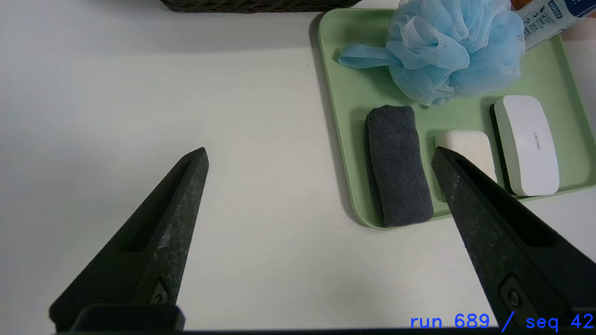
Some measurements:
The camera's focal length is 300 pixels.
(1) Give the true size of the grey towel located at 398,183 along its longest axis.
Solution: 12.5 centimetres
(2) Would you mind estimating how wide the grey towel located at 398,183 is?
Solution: 4.9 centimetres
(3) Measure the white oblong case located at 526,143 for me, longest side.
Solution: 13.0 centimetres
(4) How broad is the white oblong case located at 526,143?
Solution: 6.4 centimetres
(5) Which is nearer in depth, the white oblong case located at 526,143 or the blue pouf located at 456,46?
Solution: the blue pouf
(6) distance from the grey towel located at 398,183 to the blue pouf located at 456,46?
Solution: 14.1 centimetres
